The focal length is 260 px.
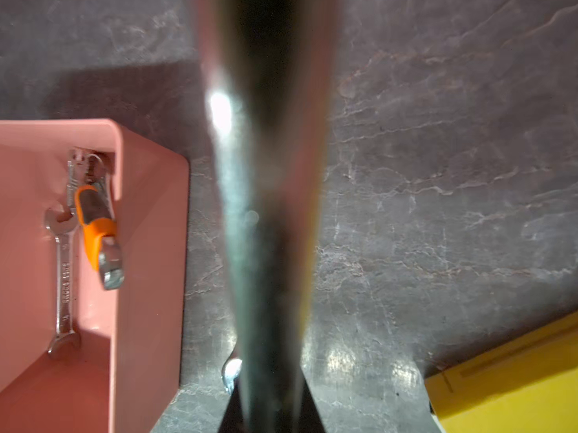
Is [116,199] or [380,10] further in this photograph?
[380,10]

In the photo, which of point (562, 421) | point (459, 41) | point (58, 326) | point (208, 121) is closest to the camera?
point (562, 421)

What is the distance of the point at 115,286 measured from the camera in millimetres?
124

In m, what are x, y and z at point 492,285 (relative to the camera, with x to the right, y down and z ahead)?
(0.135, 0.044, 0.188)

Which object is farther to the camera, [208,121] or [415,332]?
[208,121]

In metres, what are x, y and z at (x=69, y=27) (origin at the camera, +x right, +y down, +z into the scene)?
(-0.229, -0.184, 0.259)

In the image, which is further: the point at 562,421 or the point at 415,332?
the point at 415,332

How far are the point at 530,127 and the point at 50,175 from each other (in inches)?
15.16

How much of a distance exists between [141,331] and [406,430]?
208 millimetres

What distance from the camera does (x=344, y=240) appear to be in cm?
20.6

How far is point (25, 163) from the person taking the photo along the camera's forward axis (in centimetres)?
21.7

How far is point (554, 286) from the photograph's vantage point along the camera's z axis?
0.592 ft

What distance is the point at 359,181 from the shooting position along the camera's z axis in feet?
0.661

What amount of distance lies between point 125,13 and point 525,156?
0.347 m

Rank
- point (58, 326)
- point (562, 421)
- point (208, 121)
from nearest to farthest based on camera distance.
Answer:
point (562, 421)
point (208, 121)
point (58, 326)

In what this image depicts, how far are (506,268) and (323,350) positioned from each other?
13.7cm

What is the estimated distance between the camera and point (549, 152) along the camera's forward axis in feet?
0.583

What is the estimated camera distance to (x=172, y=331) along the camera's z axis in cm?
22.2

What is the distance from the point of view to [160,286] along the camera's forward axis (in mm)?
199

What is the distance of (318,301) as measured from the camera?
0.212m

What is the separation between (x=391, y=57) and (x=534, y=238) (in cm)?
14.6

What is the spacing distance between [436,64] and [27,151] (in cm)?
33.5

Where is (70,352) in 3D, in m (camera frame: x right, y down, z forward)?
(-0.236, 0.137, 0.265)
